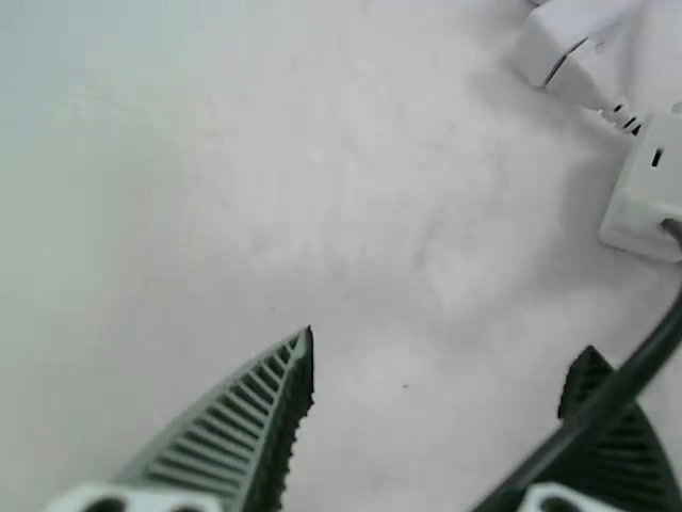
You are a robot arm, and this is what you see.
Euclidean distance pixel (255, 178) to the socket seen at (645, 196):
15.0 cm
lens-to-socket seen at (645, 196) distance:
16.7 cm
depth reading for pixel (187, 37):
23.6 cm
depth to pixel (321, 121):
21.5 cm
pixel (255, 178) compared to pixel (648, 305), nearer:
Pixel (648, 305)
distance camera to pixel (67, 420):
19.0 cm
